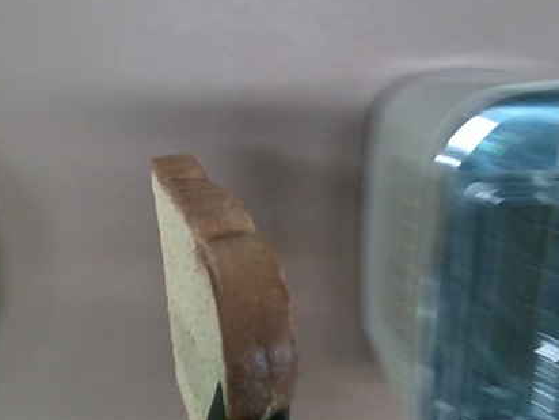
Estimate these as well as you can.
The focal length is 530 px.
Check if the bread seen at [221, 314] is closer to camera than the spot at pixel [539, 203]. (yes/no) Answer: yes
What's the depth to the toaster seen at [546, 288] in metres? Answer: The depth of the toaster seen at [546, 288] is 0.299 m.
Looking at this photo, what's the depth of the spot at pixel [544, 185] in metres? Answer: Measured from the camera, the spot at pixel [544, 185] is 0.268 m away.
